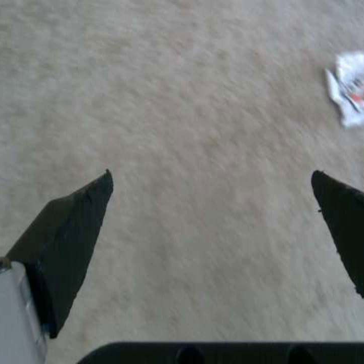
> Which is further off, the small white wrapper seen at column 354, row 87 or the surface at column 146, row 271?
small white wrapper seen at column 354, row 87
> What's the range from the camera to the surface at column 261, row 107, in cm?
31.2
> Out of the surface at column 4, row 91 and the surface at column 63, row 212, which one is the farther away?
surface at column 4, row 91
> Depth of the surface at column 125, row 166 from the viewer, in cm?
27.4
